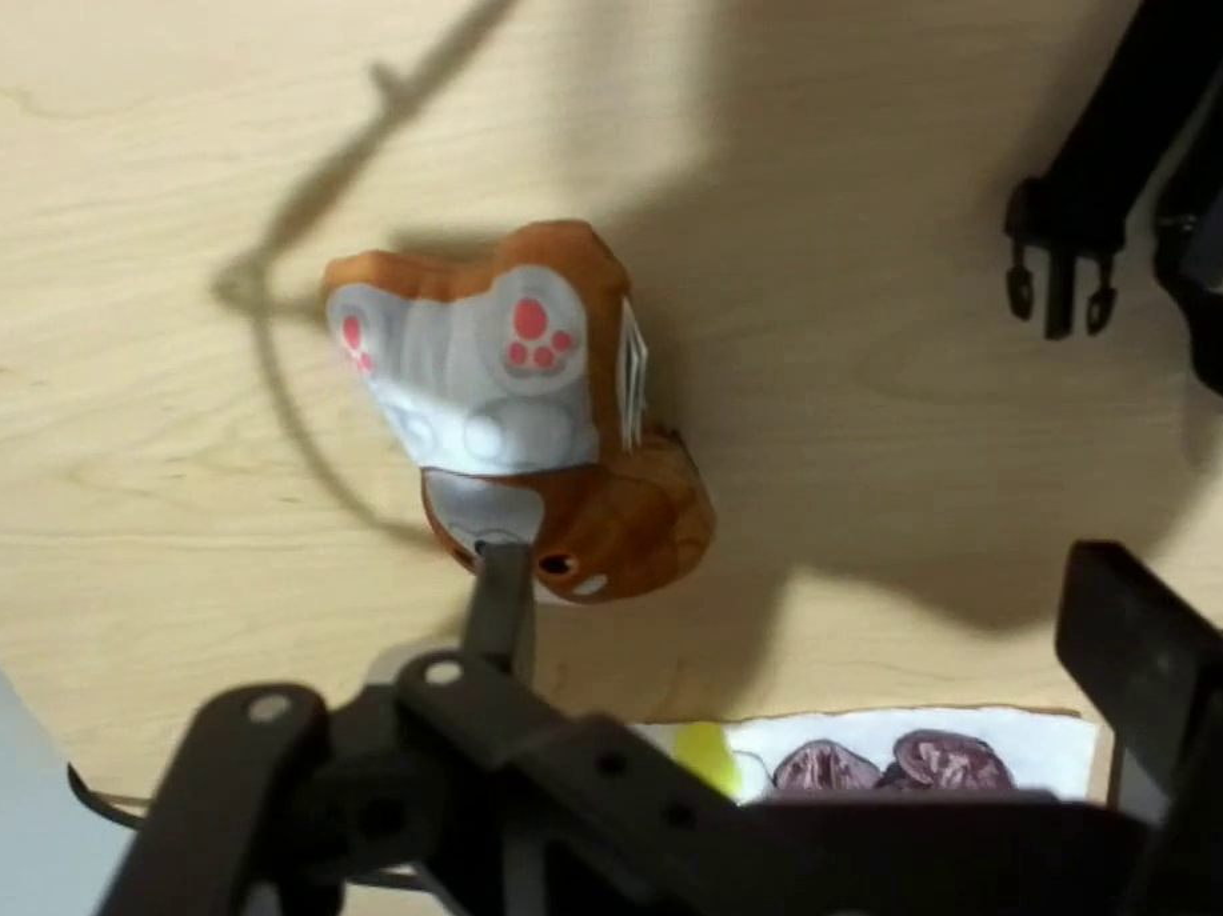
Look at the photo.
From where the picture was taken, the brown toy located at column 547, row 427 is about 26.1 cm away.
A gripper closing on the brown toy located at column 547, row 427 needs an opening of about 7.4 cm.
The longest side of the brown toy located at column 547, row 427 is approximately 10.6 cm.
